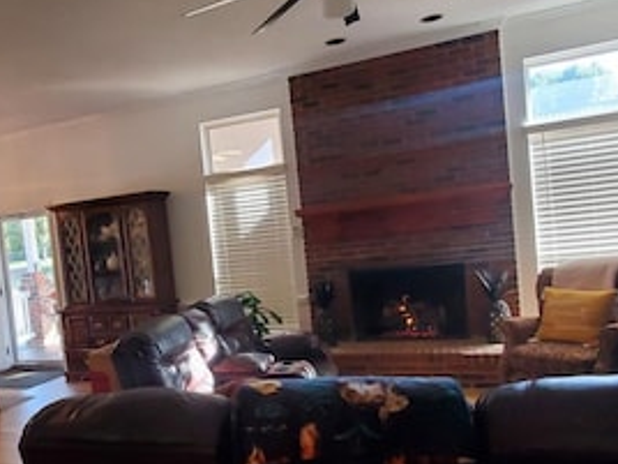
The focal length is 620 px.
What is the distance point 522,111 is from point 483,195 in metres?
0.70

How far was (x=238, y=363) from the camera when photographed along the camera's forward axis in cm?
375

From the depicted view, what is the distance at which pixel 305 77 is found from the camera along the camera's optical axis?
5656 millimetres

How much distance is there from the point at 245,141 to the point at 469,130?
1961 mm

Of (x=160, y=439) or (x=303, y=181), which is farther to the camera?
(x=303, y=181)

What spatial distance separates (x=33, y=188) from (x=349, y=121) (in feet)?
11.7

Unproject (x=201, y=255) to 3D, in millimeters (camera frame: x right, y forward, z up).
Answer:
(-1092, 6034, -234)

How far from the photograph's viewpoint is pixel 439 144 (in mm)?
5372

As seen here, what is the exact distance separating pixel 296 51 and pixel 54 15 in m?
2.19

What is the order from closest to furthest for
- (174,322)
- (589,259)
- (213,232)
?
(174,322) → (589,259) → (213,232)

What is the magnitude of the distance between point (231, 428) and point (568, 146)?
4320 millimetres

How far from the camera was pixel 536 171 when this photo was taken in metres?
5.27

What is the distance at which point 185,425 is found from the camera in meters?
1.59

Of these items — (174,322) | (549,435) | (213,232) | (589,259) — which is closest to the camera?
(549,435)

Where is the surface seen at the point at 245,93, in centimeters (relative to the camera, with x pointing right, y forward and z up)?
(-64, 589, 129)

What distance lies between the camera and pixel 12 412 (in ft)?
15.8

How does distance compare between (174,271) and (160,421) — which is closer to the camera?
(160,421)

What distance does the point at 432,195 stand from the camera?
207 inches

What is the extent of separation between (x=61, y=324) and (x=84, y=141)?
78.3 inches

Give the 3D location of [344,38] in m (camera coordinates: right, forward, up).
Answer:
(0.22, 4.99, 1.47)

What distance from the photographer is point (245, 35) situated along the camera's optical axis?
448 cm

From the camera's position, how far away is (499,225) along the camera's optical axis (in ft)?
17.3

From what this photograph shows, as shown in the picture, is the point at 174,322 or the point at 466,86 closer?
the point at 174,322
